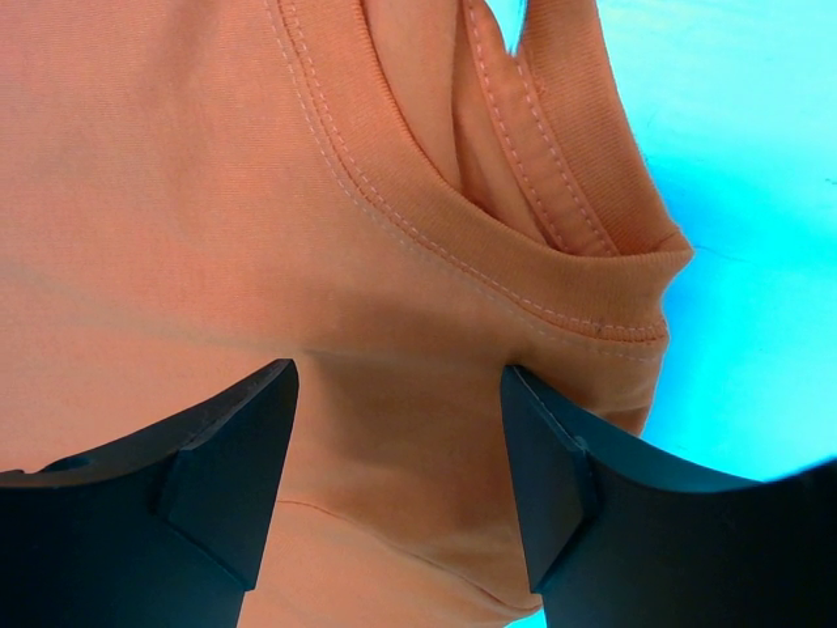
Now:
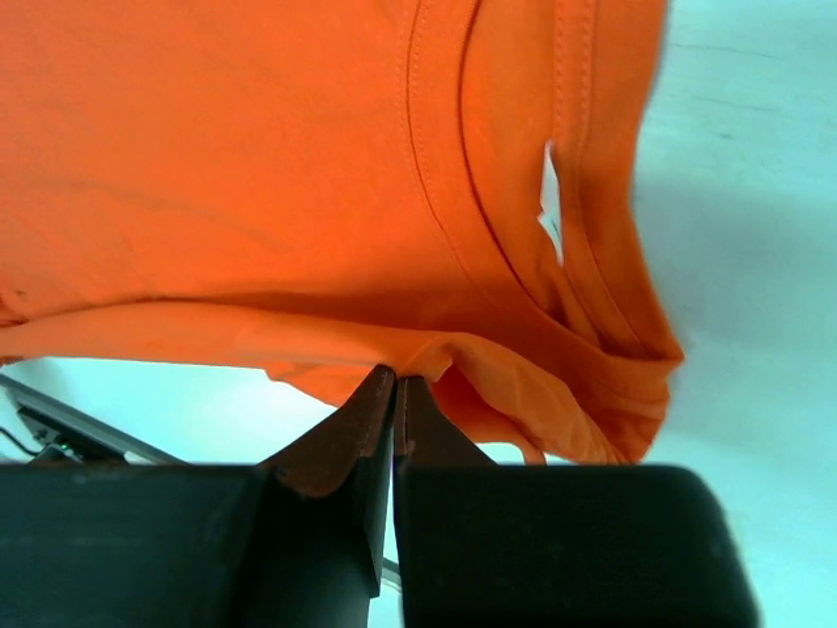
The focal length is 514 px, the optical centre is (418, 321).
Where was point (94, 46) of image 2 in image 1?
out of view
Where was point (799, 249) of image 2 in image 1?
out of view
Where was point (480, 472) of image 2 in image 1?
on the gripper
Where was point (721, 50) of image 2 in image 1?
out of view
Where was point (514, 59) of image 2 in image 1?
out of view
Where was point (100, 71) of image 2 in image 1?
out of view
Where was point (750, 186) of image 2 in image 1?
out of view
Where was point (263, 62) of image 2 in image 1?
out of view
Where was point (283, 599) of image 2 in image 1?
on the gripper
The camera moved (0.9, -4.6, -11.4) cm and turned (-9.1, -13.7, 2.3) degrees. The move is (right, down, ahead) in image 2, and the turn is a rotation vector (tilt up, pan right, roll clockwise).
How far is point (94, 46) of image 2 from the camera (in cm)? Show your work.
In image 1: out of view, so can't triangulate
Depth by eye ≈ 24.5 cm
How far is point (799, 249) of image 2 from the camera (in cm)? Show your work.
In image 1: out of view, so can't triangulate
Depth by eye ≈ 16.5 cm
